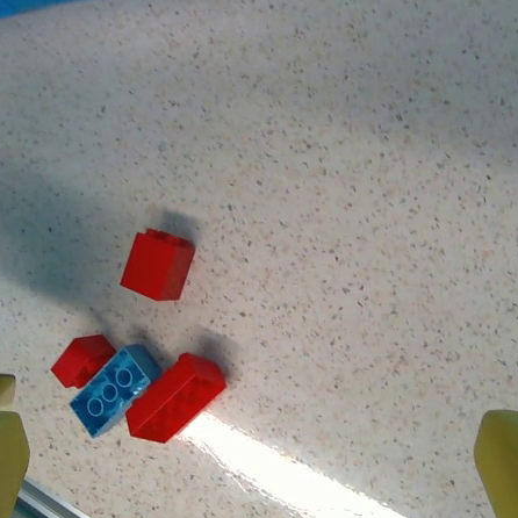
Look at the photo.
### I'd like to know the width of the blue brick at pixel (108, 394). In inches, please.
1.3 inches

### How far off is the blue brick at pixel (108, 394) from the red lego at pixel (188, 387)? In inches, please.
2.6 inches

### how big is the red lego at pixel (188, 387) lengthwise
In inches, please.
2.7 inches

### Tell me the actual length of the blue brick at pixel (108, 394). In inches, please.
2.6 inches

